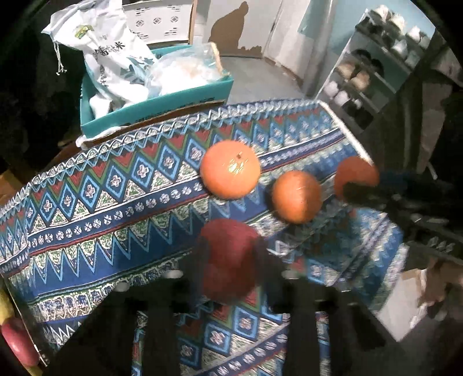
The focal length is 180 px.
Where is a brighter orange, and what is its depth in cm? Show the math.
Pixel: (230, 166)
Opposite edges: (214, 144), (245, 194)
Size in the image = sqrt((245 - 214)^2 + (194 - 144)^2) = 59 px
Real size: about 6.2 cm
Distance = focal length * real size / size in the image = 180 * 6.2 / 59 = 18.9 cm
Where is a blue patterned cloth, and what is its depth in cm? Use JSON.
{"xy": [116, 213], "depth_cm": 17.0}
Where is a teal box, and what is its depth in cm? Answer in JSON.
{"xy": [217, 90], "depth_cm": 35.2}
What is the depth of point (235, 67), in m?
1.12
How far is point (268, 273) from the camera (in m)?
0.09
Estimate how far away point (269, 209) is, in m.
0.22
